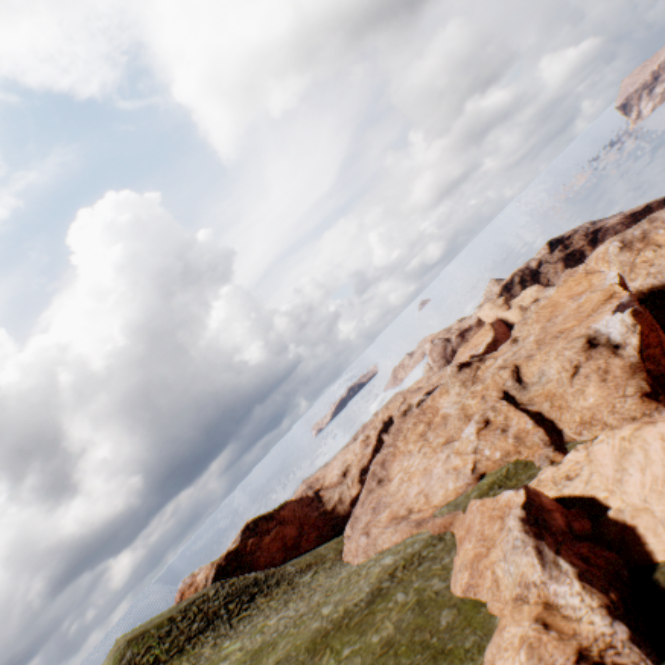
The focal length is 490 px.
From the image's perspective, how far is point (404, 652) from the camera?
22.8m

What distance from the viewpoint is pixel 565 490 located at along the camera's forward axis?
28.5 m

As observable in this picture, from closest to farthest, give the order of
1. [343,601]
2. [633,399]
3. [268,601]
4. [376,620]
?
[376,620] < [343,601] < [633,399] < [268,601]

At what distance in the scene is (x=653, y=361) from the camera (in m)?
36.9

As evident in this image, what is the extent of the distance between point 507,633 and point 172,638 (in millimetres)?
36360

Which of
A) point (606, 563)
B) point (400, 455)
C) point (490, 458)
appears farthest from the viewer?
point (400, 455)

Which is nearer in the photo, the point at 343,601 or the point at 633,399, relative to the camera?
the point at 343,601

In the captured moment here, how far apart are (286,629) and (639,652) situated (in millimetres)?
25366

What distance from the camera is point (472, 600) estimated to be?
2425cm

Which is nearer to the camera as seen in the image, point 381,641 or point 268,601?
point 381,641

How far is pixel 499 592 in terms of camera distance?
902 inches

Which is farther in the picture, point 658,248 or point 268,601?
point 658,248

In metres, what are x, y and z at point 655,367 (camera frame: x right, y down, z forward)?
(21.78, 2.04, 36.67)

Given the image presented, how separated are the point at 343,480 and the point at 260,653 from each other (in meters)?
50.8

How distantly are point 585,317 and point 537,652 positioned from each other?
3817 cm

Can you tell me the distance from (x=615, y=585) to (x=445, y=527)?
52.2ft

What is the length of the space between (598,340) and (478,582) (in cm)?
2351

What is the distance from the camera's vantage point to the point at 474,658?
2010 cm

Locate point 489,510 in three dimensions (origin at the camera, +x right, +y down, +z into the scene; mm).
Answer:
(8297, 9450, 29134)

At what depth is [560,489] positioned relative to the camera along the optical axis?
2896 centimetres

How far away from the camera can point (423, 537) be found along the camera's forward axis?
35554 mm

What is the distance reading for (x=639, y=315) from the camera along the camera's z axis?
38014 millimetres

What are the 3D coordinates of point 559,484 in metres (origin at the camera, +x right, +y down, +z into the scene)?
(12.06, 7.99, 29.28)
